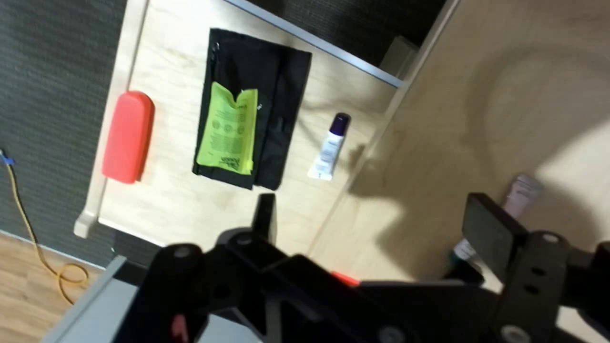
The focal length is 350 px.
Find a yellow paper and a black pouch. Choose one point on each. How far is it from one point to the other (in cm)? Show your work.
Yellow paper: at (227, 139), depth ≈ 37.5 cm
Black pouch: at (250, 63), depth ≈ 35.4 cm
Gap in the image plane ≈ 8.0 cm
Depth gap = 37.5 - 35.4 = 2.1 cm
Straight-line distance = √(gap in the image plane² + depth gap²) = √(8.0² + 2.1²) = 8.3 cm
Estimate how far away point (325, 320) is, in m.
0.077
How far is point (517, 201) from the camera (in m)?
0.316
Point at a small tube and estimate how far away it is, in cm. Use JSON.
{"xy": [322, 168], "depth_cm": 39.9}
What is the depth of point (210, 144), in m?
0.379
